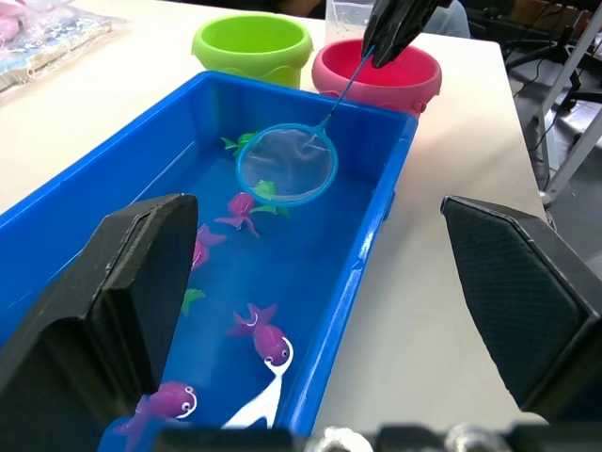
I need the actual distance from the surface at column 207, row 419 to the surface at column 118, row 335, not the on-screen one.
The surface at column 207, row 419 and the surface at column 118, row 335 sit about 15.8 cm from each other.
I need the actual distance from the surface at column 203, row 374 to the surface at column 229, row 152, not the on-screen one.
The surface at column 203, row 374 and the surface at column 229, row 152 sit about 22.1 cm from each other.
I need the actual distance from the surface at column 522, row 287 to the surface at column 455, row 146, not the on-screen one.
The surface at column 522, row 287 and the surface at column 455, row 146 sit about 38.1 cm from each other.
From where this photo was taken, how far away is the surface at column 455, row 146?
Measured from the camera, the surface at column 455, row 146 is 41.1 cm away.
